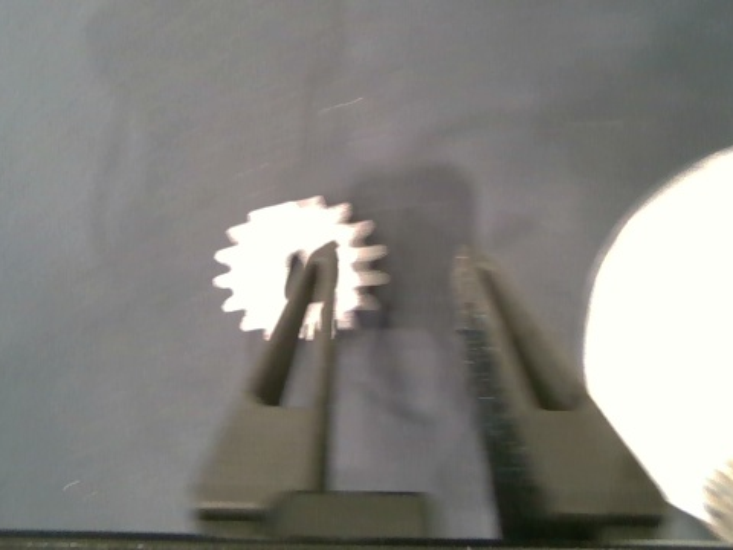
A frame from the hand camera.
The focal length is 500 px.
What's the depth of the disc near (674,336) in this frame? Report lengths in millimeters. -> 164 mm.
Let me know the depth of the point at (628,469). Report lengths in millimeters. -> 70 mm.
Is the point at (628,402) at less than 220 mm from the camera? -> Yes.
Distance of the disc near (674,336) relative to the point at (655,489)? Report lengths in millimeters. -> 115 mm.
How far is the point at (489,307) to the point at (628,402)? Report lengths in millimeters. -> 96 mm.
